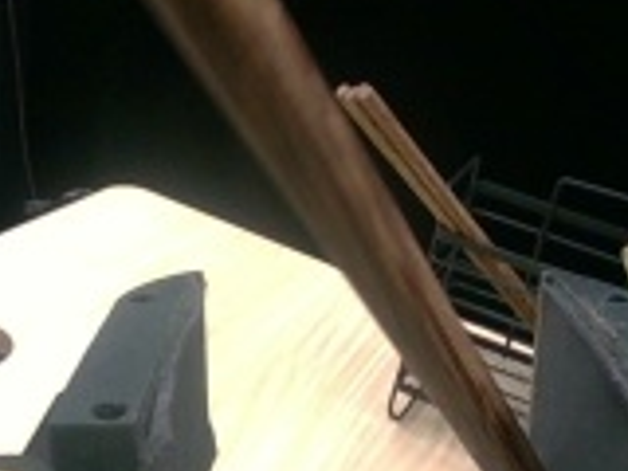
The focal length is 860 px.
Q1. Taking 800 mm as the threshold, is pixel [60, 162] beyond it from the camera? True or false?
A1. True.

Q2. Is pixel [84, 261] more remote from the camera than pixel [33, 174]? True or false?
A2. False.

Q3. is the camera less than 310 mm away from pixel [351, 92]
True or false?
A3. False.

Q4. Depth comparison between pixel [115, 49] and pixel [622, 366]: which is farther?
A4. Pixel [115, 49].

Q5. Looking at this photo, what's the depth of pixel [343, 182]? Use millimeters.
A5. Roughly 64 mm.

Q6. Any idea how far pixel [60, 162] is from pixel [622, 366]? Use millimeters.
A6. Roughly 1641 mm.

